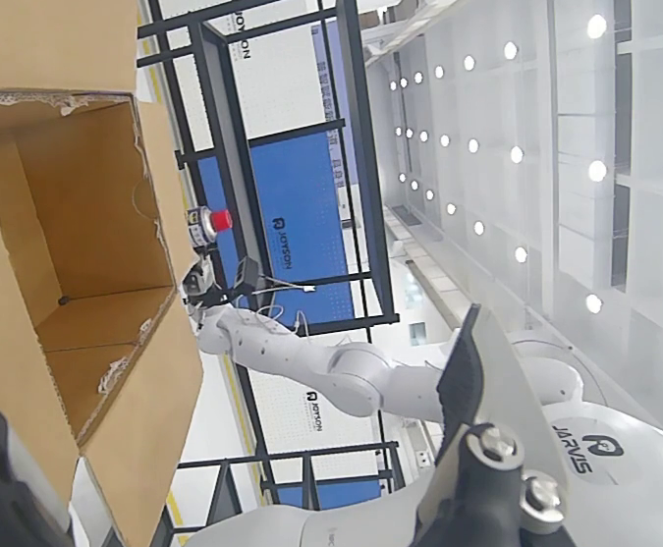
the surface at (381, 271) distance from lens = 124.3 centimetres
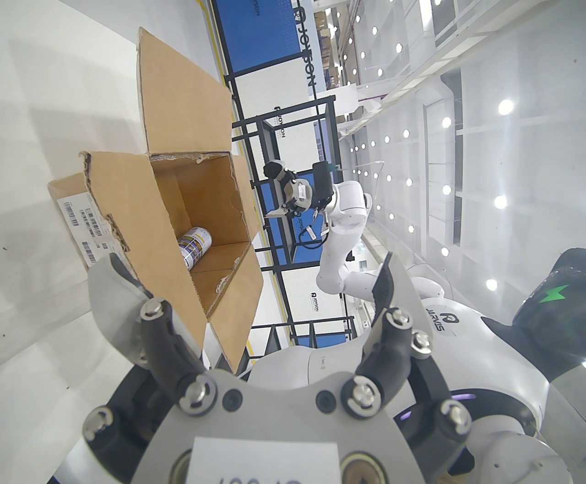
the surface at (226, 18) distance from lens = 262.1 centimetres
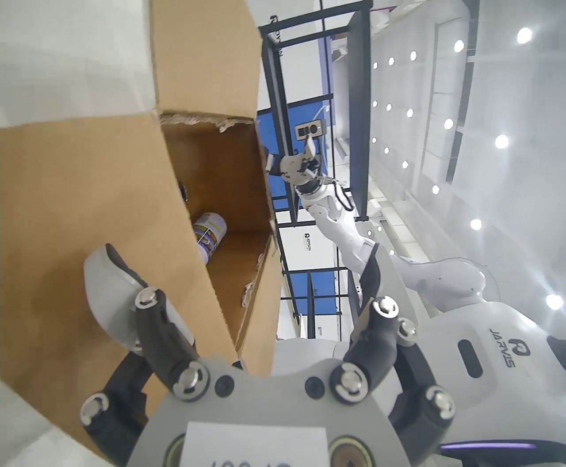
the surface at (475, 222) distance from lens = 396.9 centimetres
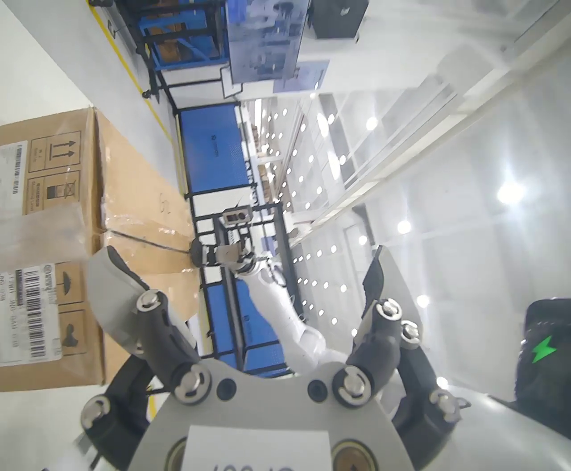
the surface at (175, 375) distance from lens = 6.3 centimetres
